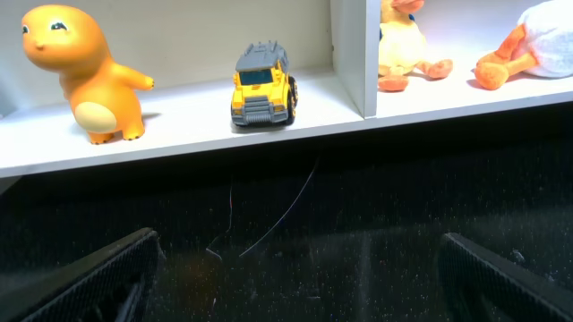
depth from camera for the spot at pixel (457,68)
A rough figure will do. Somewhere near 37 centimetres.
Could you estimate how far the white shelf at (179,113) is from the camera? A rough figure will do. Estimated at 37 centimetres.
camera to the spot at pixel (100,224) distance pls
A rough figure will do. It's 36 centimetres away.
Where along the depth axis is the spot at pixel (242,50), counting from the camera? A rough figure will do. Looks like 44 centimetres.
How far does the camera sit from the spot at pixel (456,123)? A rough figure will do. 44 centimetres, roughly.
